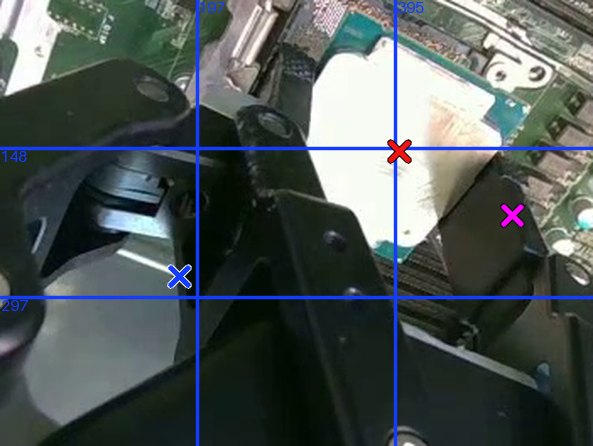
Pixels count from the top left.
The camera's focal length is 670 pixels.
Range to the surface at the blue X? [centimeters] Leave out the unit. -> 11.0
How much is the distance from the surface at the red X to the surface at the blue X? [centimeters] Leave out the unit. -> 5.7
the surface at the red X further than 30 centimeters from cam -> No.
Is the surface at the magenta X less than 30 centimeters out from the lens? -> Yes.
